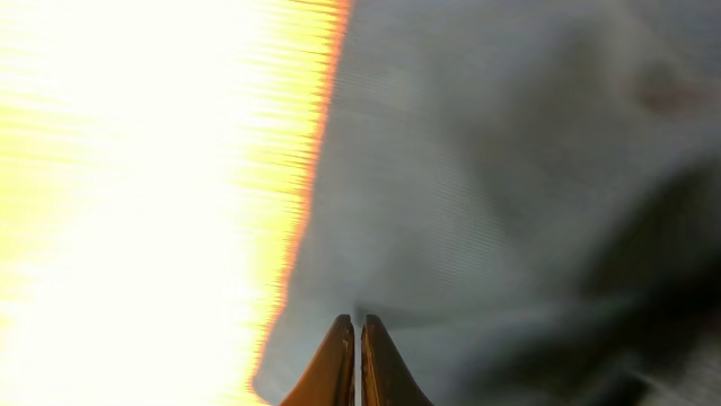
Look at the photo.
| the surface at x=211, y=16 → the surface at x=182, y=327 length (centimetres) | 12.8 |
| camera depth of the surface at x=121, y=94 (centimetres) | 13.2 |
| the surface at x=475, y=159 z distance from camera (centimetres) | 13.9 |
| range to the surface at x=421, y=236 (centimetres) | 14.9 |
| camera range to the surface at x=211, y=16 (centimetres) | 12.4 |
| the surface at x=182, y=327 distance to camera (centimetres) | 16.2 |
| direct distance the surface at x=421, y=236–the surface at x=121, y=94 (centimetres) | 12.4 |
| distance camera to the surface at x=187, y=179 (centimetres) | 14.1 |
